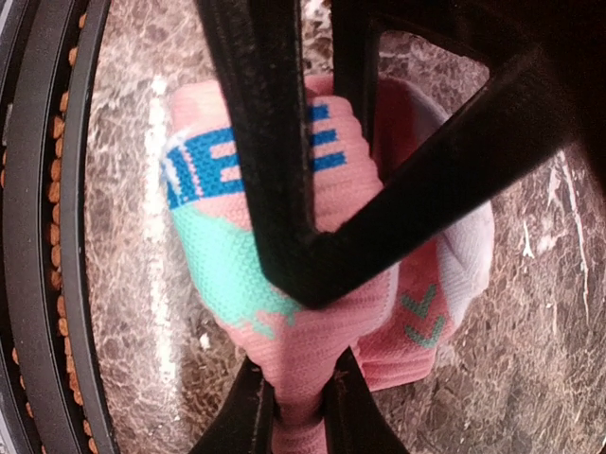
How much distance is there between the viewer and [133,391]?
9.8 centimetres

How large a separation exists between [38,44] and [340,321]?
0.154 metres

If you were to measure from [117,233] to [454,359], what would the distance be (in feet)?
0.447

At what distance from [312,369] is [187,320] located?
0.056 metres

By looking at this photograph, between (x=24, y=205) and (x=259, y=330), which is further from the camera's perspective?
(x=24, y=205)

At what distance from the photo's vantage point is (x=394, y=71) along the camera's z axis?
0.367ft

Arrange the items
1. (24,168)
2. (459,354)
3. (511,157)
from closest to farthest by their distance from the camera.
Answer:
1. (511,157)
2. (24,168)
3. (459,354)

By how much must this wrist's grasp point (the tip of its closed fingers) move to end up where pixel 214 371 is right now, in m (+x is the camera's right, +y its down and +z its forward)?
(-0.028, 0.019, 0.021)

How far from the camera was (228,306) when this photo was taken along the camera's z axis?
2.41 inches

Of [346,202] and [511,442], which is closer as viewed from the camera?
[346,202]

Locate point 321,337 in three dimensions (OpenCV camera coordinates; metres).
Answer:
(0.005, 0.021, 0.061)

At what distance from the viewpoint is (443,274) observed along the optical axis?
7.9cm

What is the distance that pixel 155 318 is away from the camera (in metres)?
0.100

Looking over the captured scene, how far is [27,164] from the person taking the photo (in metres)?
0.093

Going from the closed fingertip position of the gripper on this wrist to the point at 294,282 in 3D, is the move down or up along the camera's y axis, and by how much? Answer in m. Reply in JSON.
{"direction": "up", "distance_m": 0.020}

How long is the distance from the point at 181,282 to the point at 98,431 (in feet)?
0.247

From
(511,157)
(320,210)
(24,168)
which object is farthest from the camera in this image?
(24,168)

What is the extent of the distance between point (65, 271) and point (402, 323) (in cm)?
11.2

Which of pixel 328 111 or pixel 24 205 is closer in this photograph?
pixel 328 111

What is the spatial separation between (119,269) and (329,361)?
0.076 metres

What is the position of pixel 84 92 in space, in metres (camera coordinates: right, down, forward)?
(-0.077, -0.050, 0.096)

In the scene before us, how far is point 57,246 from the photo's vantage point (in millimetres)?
99

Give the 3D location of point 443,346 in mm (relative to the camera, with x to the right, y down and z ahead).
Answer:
(59, 47, 113)

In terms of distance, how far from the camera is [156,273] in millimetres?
100

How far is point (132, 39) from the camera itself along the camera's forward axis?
0.323 ft

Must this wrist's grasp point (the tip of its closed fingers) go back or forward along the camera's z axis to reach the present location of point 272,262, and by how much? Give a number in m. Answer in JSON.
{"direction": "back", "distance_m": 0.022}

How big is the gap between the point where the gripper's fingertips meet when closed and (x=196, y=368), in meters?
0.044
